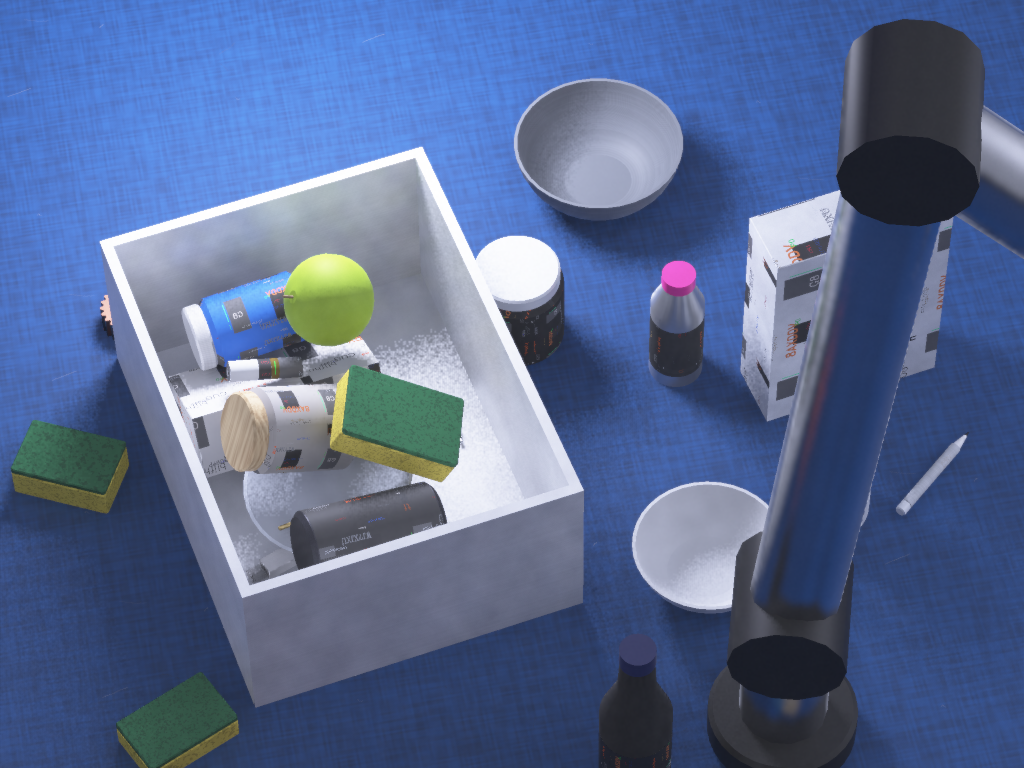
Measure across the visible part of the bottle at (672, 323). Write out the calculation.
Real size ≈ 4.7 cm
Edge pixels: (650, 323), (703, 324)
Size in pixels = √((703 − 650)² + (324 − 323)²) = 53 px
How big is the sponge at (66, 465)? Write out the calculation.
Real size ≈ 9.5 cm
Edge pixels: (17, 453), (122, 479)
Size in pixels = √((122 − 17)² + (479 − 453)²) = 108 px
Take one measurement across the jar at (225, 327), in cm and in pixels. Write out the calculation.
Real size ≈ 8.7 cm
Edge pixels: (189, 340), (283, 309)
Size in pixels = √((283 − 189)² + (340 − 309)²) = 99 px
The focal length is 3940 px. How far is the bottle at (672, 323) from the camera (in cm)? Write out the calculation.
Distance from the camera = focal length × real size / size in pixels = 3940 × 4.7 / 53 = 349.4 cm
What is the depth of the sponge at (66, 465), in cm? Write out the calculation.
Distance from the camera = focal length × real size / size in pixels = 3940 × 9.5 / 108 = 346.6 cm
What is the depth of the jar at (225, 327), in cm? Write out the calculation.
Distance from the camera = focal length × real size / size in pixels = 3940 × 8.7 / 99 = 346.2 cm
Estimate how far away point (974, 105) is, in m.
2.675
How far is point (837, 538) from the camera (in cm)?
305.2
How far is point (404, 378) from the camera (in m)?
3.565
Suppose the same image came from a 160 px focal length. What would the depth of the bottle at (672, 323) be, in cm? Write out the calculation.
Distance from the camera = focal length × real size / size in pixels = 160 × 4.7 / 53 = 14.2 cm
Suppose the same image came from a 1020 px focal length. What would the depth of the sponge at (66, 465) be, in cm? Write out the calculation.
Distance from the camera = focal length × real size / size in pixels = 1020 × 9.5 / 108 = 89.7 cm
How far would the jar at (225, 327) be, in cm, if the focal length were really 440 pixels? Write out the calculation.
Distance from the camera = focal length × real size / size in pixels = 440 × 8.7 / 99 = 38.7 cm
